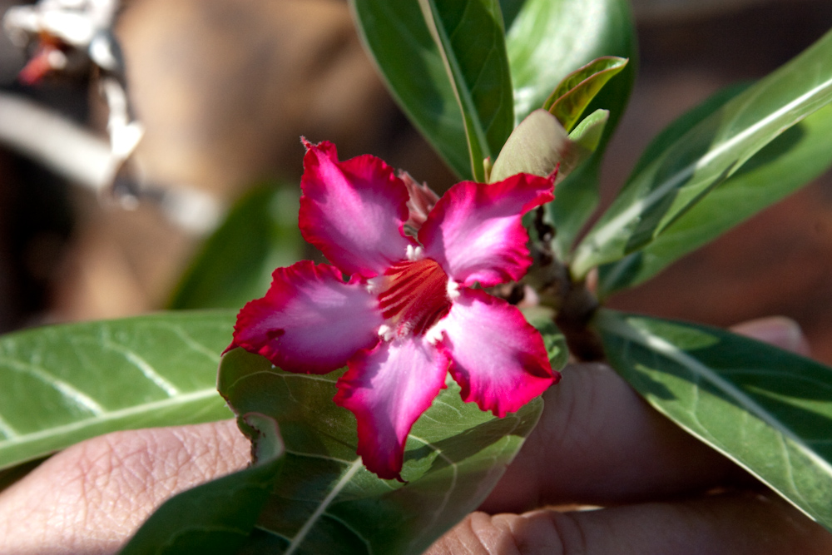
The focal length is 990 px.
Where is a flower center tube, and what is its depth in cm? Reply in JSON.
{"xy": [413, 297], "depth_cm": 17.2}
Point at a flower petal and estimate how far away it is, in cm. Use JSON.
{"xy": [309, 320], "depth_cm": 16.3}
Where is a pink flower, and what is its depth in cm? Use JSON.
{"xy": [403, 296], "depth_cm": 17.3}
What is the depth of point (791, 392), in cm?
20.3
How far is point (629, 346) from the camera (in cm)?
21.6
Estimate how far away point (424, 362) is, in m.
0.163
